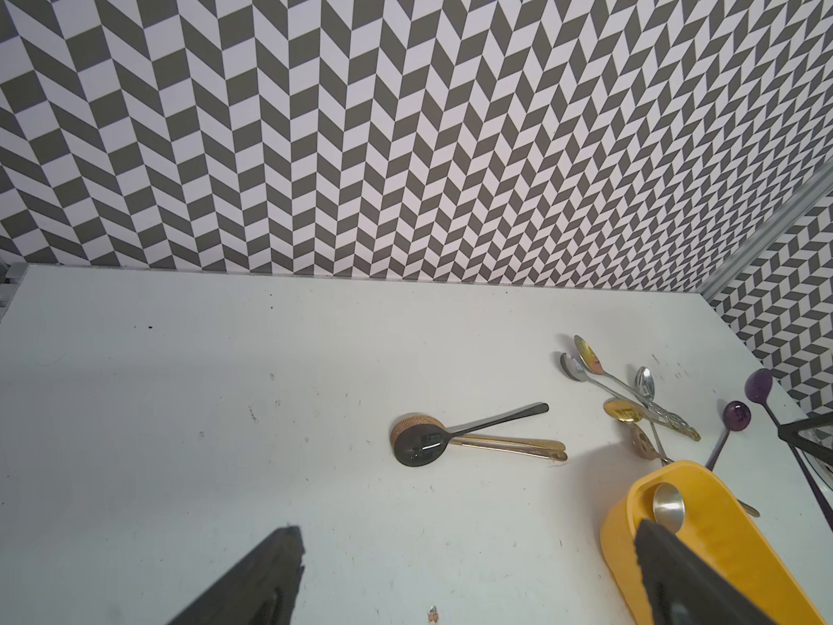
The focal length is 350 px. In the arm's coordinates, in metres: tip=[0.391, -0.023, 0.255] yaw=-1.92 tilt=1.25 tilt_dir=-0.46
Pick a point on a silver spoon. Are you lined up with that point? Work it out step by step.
Silver spoon: at (668, 502)
Where the gripper would land, going straight down: below the picture
Offset right in the picture ≈ 0.335 m
Offset up in the picture ≈ 0.115 m
Picture right, in the arm's axes = (cos(yaw), sin(yaw)) = (cos(-1.92), sin(-1.92)) = (-0.342, -0.940)
Picture up, in the arm's axes = (-sin(yaw), cos(yaw)) = (0.940, -0.342)
Move = offset right × picture right + offset up × picture up = 0.335 × (-0.342, -0.940) + 0.115 × (0.940, -0.342) = (-0.006, -0.354) m
Goal = tip + move = (0.391, -0.023) + (-0.006, -0.354) = (0.385, -0.377) m
Distance to move = √((-0.006)² + (-0.354)²) = 0.354 m
Lined up (within 0.02 m)? 0.354 ≥ 0.02, so no
